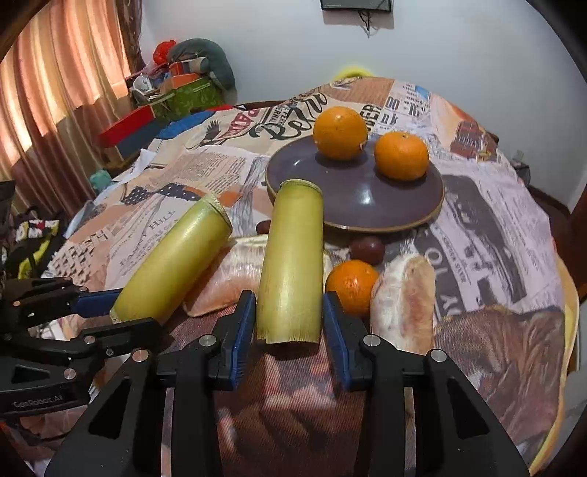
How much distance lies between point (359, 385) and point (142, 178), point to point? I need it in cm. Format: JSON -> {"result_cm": 43}
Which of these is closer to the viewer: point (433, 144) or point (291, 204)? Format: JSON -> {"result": "point (291, 204)"}
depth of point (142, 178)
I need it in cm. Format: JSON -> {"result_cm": 34}
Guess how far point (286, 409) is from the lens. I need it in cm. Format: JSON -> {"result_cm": 10}
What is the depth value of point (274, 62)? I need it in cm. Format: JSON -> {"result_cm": 115}
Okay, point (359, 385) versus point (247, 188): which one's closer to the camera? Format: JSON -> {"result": "point (359, 385)"}
